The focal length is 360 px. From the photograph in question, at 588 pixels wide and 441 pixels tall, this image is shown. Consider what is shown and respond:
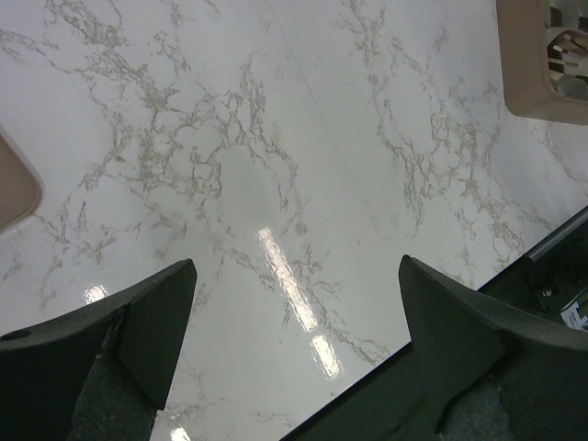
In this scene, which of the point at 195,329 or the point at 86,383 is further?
the point at 195,329

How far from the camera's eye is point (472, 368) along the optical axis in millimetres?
86

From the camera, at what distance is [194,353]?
0.318 m

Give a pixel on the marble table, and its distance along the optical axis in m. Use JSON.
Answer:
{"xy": [231, 138], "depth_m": 0.347}

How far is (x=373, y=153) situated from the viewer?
1.318 feet

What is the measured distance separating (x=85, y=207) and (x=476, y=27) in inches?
20.33

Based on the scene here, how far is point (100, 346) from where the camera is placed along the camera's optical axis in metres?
0.079

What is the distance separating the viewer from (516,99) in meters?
0.470

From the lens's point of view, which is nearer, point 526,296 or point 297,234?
point 297,234

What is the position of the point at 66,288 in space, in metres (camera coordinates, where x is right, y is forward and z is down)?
(-0.188, 0.288, 0.054)

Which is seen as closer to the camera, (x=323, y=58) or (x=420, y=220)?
(x=323, y=58)

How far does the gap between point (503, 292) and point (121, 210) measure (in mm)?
443

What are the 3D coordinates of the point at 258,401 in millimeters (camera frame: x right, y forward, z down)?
(-38, 334, 167)

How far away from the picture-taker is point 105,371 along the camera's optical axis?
81 millimetres

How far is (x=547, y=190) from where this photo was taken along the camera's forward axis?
0.497 metres

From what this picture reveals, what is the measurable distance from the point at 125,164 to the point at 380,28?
0.324 metres

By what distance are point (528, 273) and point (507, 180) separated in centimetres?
12.3

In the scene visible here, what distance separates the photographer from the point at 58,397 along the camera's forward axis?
0.216 feet
